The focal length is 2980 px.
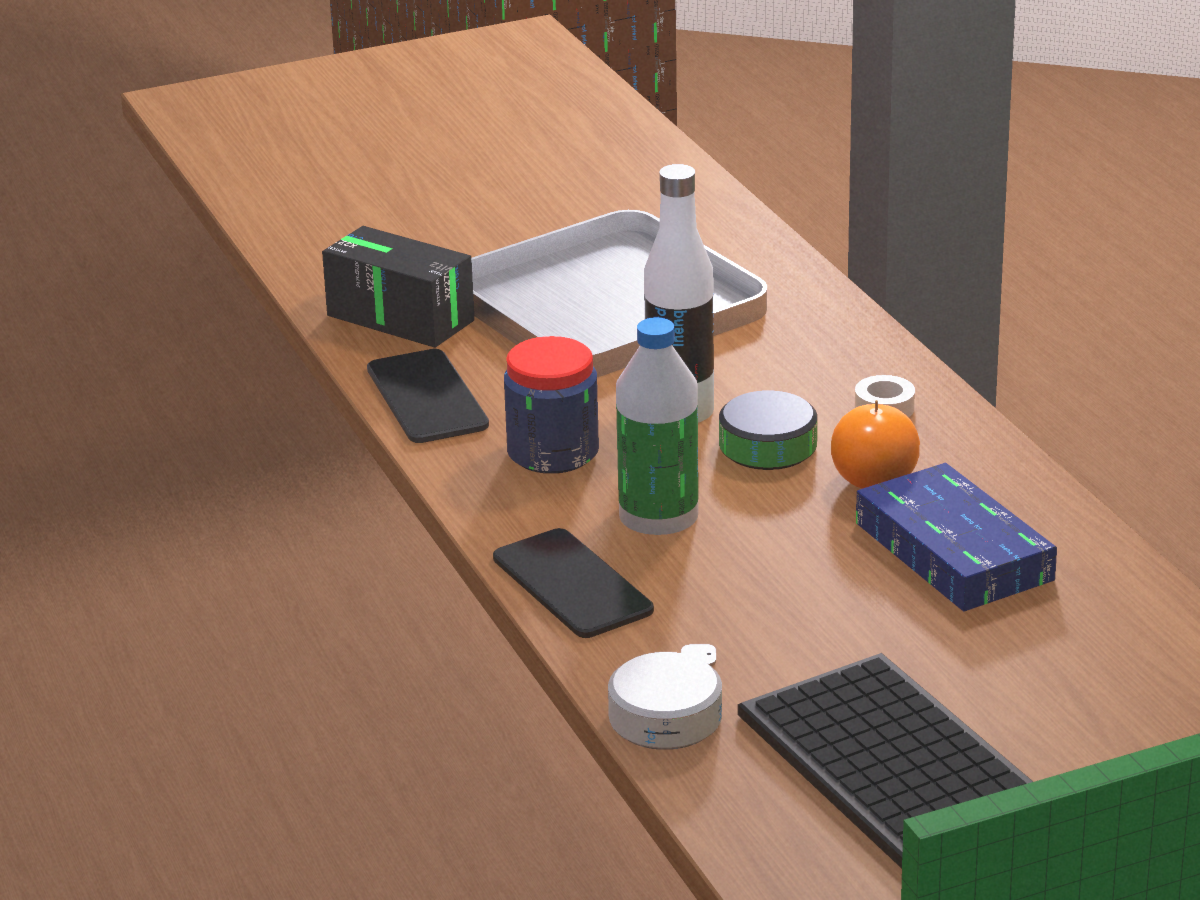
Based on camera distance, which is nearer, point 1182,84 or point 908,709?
point 908,709

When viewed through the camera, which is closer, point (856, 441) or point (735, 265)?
point (856, 441)

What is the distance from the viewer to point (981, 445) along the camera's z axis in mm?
2573

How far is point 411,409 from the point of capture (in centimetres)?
263.6

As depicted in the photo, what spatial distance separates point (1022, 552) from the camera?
236.1cm

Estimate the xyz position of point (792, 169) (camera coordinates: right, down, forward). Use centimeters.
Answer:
(32.5, -47.3, 501.9)

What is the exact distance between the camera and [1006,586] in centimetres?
235.9

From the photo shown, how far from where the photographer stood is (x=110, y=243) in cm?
483.7

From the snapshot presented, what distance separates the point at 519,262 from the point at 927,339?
117.5cm

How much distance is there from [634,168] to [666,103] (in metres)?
1.156

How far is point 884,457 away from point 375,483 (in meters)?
1.774

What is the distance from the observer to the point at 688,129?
5.171 m

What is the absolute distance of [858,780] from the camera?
83.98 inches

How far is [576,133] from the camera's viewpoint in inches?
124.44

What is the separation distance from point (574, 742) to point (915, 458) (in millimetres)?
1213

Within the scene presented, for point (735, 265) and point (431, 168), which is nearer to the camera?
point (735, 265)

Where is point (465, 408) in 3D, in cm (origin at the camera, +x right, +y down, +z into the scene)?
(-11.9, -3.7, 263.5)

